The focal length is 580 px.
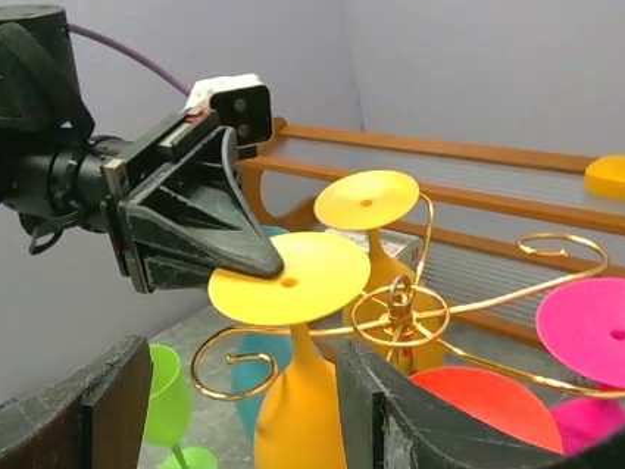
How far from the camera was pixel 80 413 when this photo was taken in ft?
0.300

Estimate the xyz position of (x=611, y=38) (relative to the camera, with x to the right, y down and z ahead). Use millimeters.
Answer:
(328, -215, 680)

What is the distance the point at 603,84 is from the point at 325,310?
0.607m

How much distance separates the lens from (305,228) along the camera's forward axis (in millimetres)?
818

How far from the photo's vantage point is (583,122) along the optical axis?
0.750 m

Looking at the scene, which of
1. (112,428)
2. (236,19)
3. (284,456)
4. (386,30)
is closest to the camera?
(112,428)

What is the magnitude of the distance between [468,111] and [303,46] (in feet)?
0.907

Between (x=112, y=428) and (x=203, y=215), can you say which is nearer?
(x=112, y=428)

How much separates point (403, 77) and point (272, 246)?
2.370 ft

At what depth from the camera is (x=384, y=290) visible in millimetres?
371

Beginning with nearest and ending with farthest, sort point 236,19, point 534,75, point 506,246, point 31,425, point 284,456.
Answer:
point 31,425
point 284,456
point 506,246
point 534,75
point 236,19

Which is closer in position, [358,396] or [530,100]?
[358,396]

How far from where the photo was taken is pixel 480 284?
0.654 metres

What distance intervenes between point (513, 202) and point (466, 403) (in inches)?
10.64

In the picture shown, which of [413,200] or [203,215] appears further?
[413,200]

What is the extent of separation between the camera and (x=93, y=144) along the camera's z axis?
1.087ft

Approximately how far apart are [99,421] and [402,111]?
92.9 cm

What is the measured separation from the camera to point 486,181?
54.7 cm

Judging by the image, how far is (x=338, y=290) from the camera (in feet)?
0.839

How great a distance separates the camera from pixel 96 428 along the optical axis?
9.8 cm

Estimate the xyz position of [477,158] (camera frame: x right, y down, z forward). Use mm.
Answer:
(157, -73, 577)

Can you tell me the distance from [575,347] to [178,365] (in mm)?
403

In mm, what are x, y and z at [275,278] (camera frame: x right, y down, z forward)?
(-18, 21, 271)
